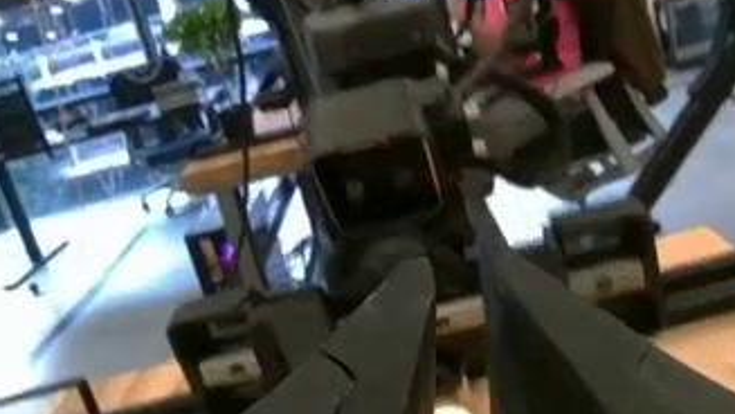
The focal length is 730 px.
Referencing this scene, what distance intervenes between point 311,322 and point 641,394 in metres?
0.205

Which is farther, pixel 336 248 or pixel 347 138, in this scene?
pixel 336 248

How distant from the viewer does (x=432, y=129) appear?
0.267 m

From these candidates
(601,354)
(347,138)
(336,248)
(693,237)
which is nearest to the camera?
(601,354)

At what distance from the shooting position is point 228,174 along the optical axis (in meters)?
1.942

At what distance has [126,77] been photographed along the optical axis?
4195 mm

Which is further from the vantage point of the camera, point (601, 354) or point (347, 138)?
point (347, 138)

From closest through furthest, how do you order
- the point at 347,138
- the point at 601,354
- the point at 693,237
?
the point at 601,354
the point at 347,138
the point at 693,237

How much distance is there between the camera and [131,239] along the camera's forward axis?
14.164 feet

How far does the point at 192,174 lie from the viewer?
1939 mm

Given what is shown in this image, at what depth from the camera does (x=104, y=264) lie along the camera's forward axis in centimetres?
398.7

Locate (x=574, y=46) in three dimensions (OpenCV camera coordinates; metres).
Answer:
(0.599, -0.466, 2.065)

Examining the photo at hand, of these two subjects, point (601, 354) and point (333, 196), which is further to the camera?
point (333, 196)

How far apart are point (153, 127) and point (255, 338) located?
4190 mm

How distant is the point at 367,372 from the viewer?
2.77 inches

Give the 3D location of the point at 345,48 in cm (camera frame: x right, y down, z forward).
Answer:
(-1.0, -6.8, 31.1)

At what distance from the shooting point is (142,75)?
4194mm

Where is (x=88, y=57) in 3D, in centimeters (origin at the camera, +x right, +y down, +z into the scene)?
(-167.1, -90.1, 436.3)

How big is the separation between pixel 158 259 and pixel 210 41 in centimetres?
206.2

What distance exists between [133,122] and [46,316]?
4.134 ft

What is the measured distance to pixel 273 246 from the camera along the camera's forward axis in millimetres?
2643

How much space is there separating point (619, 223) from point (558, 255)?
0.090 ft

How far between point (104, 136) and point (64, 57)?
1.838ft
